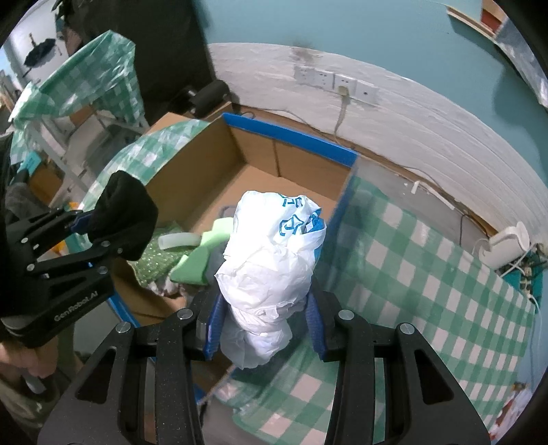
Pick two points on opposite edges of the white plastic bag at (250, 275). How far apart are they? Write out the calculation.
Actual size ≈ 3.9 cm
Endpoints: (220, 266), (307, 292)
Size in the image = sqrt((307 - 220)^2 + (292 - 266)^2) = 91 px
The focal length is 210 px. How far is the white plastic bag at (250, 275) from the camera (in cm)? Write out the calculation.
Depth = focal length * actual size / size in the image = 210 * 3.9 / 91 = 9.0 cm
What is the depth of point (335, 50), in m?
0.52
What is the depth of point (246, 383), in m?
0.21
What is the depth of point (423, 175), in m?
0.68
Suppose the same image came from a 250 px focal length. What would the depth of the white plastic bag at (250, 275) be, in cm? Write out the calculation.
Depth = focal length * actual size / size in the image = 250 * 3.9 / 91 = 10.7 cm
